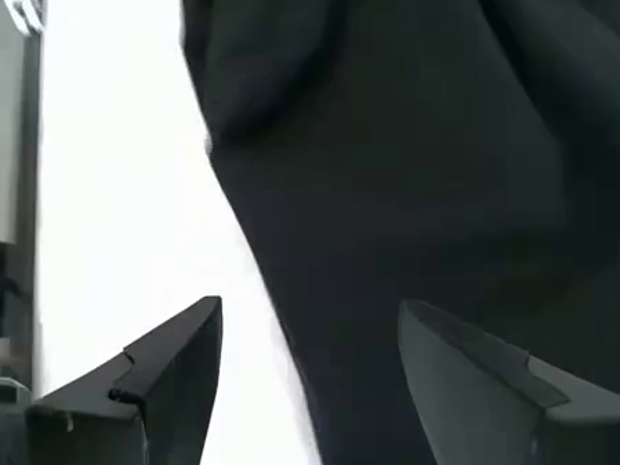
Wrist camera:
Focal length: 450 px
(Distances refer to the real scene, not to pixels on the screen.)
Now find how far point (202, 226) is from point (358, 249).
0.093 meters
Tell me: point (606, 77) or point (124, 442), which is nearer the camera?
Point (124, 442)
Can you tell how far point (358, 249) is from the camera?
0.220 meters
